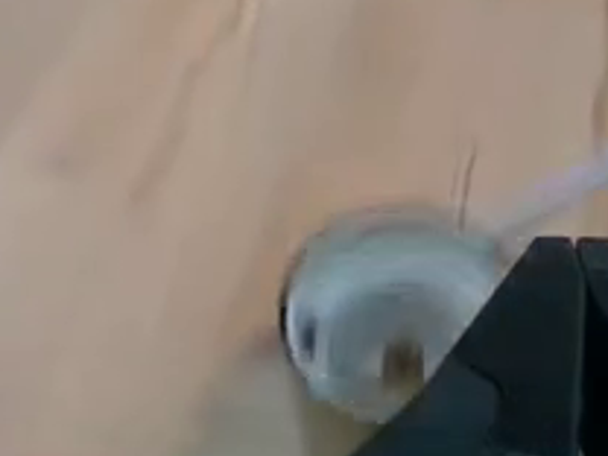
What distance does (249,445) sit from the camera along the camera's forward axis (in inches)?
9.58

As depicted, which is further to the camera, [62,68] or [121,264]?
[62,68]

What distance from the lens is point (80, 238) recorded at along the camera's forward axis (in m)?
0.289

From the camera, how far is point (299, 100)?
315 mm

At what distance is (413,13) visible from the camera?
0.339 metres

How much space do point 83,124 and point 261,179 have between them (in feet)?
0.206

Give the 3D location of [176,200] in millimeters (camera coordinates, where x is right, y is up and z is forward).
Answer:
(-36, 9, 294)

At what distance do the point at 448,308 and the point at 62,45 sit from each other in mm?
221

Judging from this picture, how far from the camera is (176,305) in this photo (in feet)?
0.890

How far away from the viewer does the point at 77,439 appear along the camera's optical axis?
0.822 feet

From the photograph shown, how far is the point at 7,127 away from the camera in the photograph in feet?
1.048

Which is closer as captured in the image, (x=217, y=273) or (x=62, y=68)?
(x=217, y=273)

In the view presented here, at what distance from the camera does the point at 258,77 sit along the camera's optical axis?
1.063 feet

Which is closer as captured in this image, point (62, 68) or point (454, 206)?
point (454, 206)

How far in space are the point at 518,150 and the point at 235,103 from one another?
3.68 inches

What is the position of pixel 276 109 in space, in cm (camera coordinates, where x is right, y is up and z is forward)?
(-0.8, 3.9, 31.4)

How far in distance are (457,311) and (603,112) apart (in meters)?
0.161

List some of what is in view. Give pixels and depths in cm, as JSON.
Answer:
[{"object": "socket", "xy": [387, 308], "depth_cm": 16.6}]
